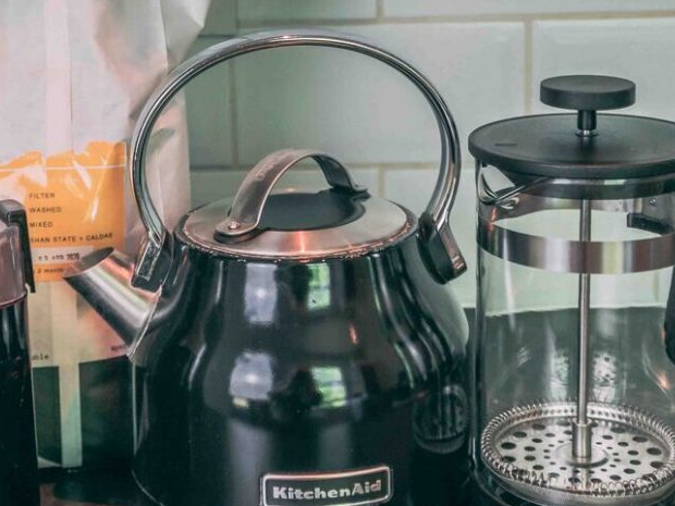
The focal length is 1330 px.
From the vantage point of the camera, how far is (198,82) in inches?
40.5

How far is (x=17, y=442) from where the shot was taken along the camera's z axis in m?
0.70

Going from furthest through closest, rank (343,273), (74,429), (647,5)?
(647,5)
(74,429)
(343,273)

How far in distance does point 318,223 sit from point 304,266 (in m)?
0.04

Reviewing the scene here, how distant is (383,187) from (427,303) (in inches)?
13.0

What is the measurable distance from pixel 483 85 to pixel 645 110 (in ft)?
0.42

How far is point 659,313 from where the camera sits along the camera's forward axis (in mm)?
910

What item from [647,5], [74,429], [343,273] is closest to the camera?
[343,273]

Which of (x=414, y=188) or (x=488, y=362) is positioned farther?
(x=414, y=188)

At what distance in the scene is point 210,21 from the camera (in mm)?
1014

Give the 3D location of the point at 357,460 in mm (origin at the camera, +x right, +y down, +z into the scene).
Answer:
(10, 109, 698)

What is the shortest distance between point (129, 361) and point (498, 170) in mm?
257

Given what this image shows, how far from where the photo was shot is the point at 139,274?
76 cm

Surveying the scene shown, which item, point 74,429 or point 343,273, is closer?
point 343,273

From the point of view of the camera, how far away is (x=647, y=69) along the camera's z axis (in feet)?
3.42

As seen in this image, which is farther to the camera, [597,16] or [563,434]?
[597,16]

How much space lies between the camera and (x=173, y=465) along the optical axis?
724 mm

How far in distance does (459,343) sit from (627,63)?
14.8 inches

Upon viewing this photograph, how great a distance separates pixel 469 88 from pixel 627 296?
20 cm

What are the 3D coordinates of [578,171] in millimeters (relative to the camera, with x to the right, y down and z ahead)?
(116, -39, 651)

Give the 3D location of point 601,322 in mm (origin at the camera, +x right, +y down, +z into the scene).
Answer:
(195, 52, 997)

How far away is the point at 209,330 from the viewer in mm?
712

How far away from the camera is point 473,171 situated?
3.46 feet
